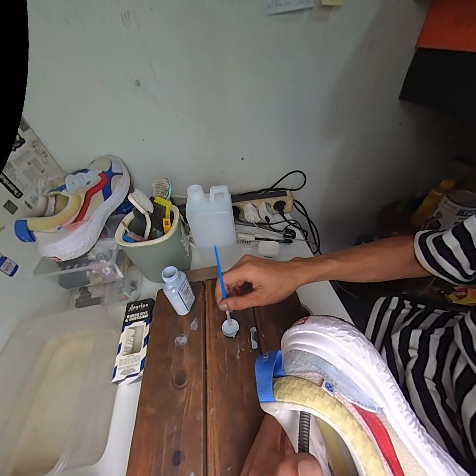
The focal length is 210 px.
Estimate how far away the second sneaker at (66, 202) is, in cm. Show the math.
Opposite edges: (23, 242), (117, 156)
Actual span across the line of sight ~ 28.4 cm
Span in the image = sqrt((117 - 23)**2 + (242 - 156)**2) = 127 px
Depth = focal length * actual span / span in the image = 210 * 28.4 / 127 = 47.0 cm
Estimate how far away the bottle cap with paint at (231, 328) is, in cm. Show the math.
Opposite edges: (231, 318), (231, 338)
Actual span across the line of sight ~ 3.4 cm
Span in the image = 338 - 318 = 20 px
Depth = focal length * actual span / span in the image = 210 * 3.4 / 20 = 35.7 cm
